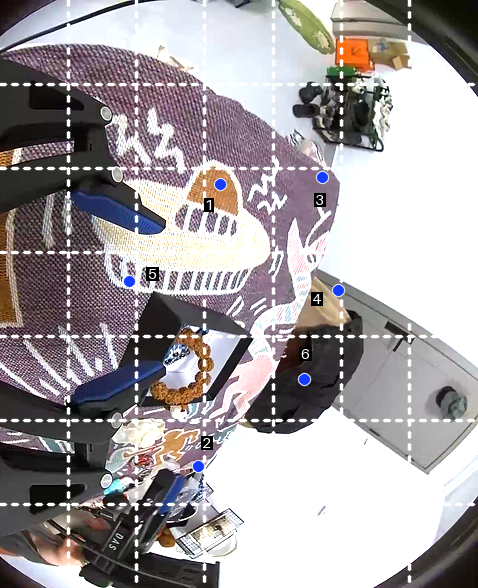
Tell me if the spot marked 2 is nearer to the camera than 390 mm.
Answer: No
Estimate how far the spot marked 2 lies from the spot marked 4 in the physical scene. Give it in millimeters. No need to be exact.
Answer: 1420 mm
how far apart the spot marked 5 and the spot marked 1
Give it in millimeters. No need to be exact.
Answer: 128 mm
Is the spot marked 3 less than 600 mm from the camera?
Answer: Yes
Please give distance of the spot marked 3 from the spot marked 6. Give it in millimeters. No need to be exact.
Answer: 541 mm
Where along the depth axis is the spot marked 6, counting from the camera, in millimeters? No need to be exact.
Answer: 608 mm
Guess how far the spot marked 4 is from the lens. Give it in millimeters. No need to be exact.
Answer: 1490 mm
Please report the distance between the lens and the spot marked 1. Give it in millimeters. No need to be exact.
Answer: 206 mm
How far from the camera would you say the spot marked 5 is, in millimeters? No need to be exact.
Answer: 195 mm
